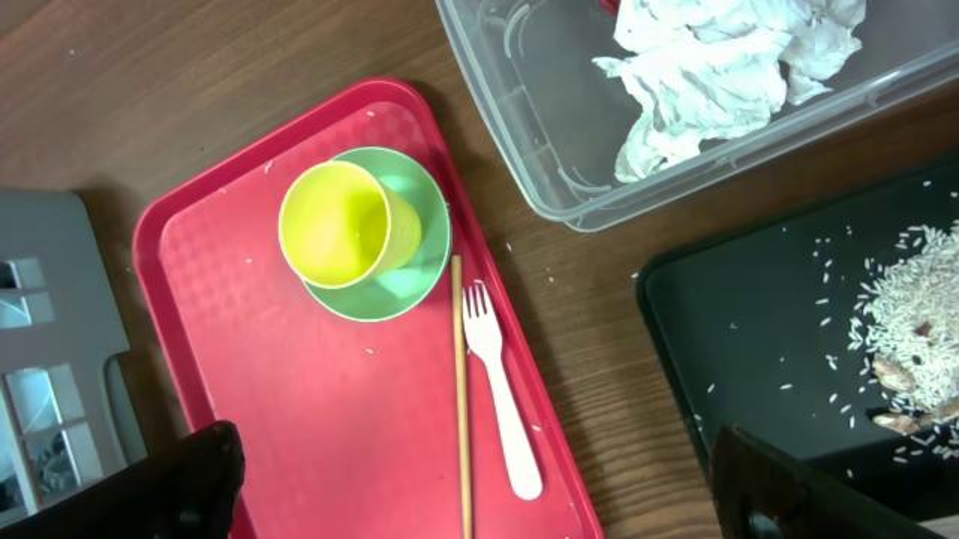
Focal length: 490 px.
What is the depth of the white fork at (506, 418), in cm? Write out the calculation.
Physical size: about 16.0 cm
Endpoints: (469, 286), (529, 499)
Size in the image = sqrt((529 - 469)^2 + (499 - 286)^2) = 221 px
Depth = focal length * physical size / size in the image = 490 * 16.0 / 221 = 35.5 cm
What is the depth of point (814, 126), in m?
0.300
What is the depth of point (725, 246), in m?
0.321
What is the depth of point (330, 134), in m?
0.390
